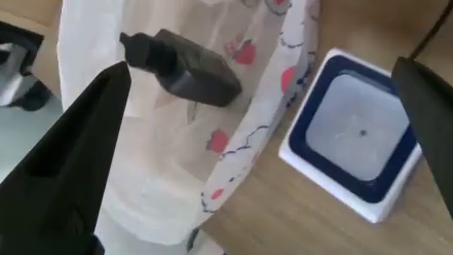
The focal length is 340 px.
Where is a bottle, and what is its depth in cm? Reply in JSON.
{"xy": [188, 68], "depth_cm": 31.2}
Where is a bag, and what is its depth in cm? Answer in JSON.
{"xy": [111, 27], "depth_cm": 28.0}
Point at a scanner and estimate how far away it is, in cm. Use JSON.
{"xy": [356, 136], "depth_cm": 25.6}
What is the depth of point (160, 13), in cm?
40.5
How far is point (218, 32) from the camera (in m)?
0.407
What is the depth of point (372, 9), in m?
0.337
